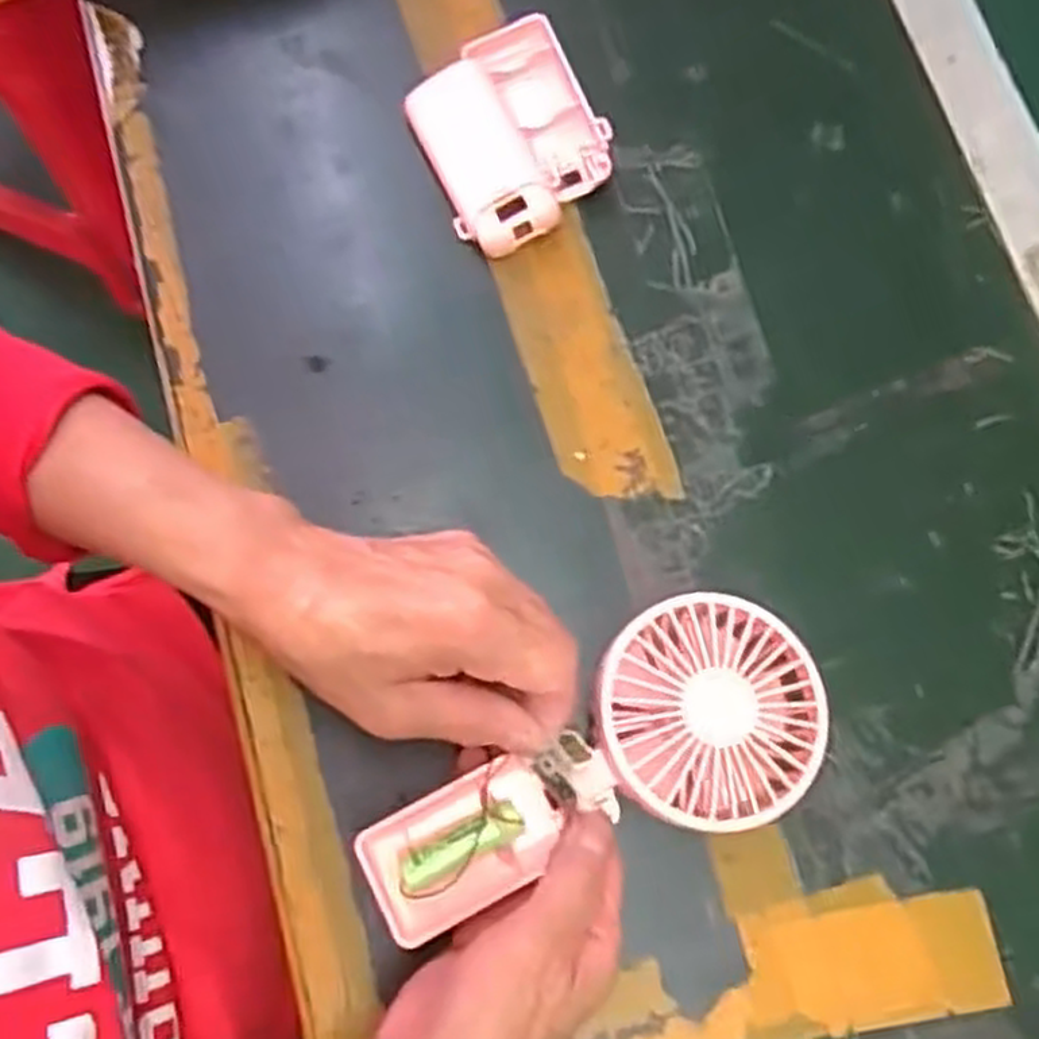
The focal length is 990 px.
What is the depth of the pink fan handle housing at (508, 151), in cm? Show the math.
Edge pixels: (461, 48), (559, 219)
True size: about 9.4 cm
Size in the image = sqrt((559 - 461)^2 + (219 - 48)^2) = 197 px
Depth = focal length * true size / size in the image = 990 * 9.4 / 197 = 47.2 cm
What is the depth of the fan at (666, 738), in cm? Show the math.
Edge pixels: (355, 839), (821, 676)
True size: about 18.8 cm
Size in the image = sqrt((821 - 355)^2 + (839 - 676)^2) = 494 px
Depth = focal length * true size / size in the image = 990 * 18.8 / 494 = 37.7 cm
